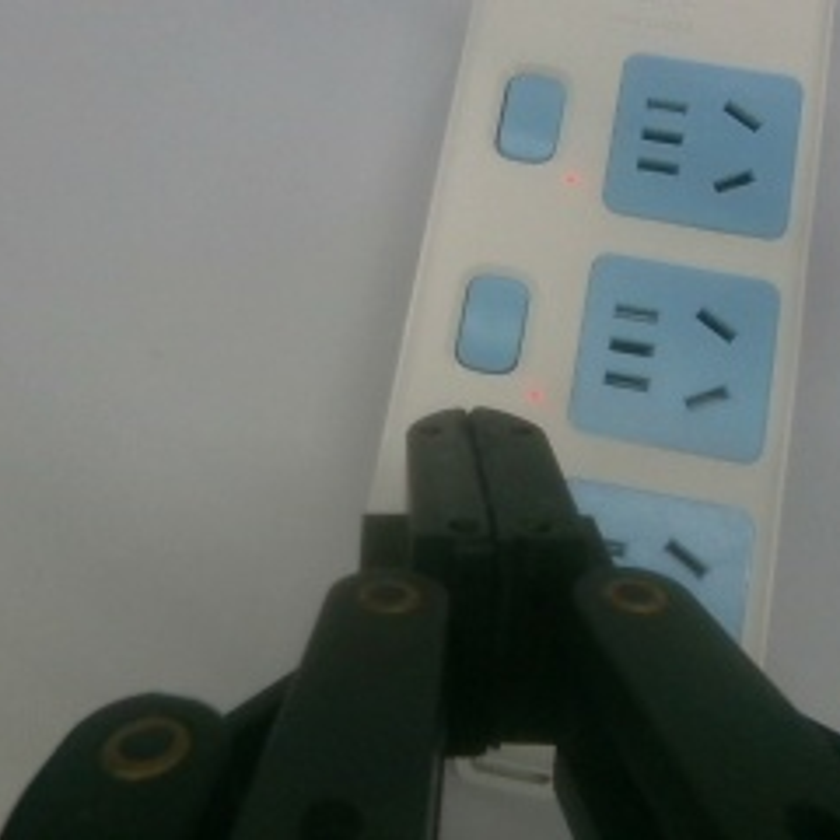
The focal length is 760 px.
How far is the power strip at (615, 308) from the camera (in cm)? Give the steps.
True span: about 7.1 cm
Endpoints: (415, 285), (801, 330)
Apparent span = sqrt((801 - 415)^2 + (330 - 285)^2) = 389 px
Distance from the camera = focal length * true span / apparent span = 760 * 7.1 / 389 = 13.9 cm
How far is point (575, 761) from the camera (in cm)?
7.3
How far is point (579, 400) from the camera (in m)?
0.14
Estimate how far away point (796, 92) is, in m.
0.15
